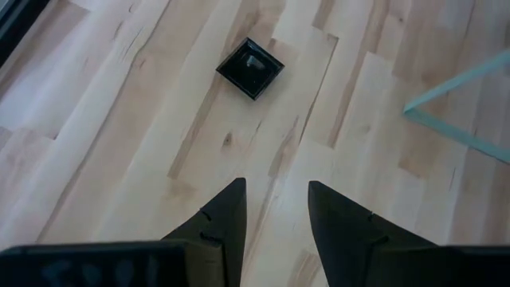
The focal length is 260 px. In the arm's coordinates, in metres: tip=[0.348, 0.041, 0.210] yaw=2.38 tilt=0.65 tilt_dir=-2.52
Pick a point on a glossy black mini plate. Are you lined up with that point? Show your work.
Glossy black mini plate: at (250, 68)
Where the gripper would land if lowered straight down: (243, 210)
Offset right in the picture ≈ 0.006 m
Offset up in the picture ≈ 0.173 m
Picture right, in the arm's axes = (cos(yaw), sin(yaw)) = (cos(2.38), sin(2.38)) = (-0.724, 0.690)
Picture up, in the arm's axes = (-sin(yaw), cos(yaw)) = (-0.690, -0.724)
Move = offset right × picture right + offset up × picture up = 0.006 × (-0.724, 0.690) + 0.173 × (-0.690, -0.724) = (-0.124, -0.121) m
New position = tip + move = (0.348, 0.041) + (-0.124, -0.121) = (0.224, -0.080) m
Distance to move = √((-0.124)² + (-0.121)²) = 0.173 m
Lined up (within 0.02 m)? 0.173 ≥ 0.02, so no
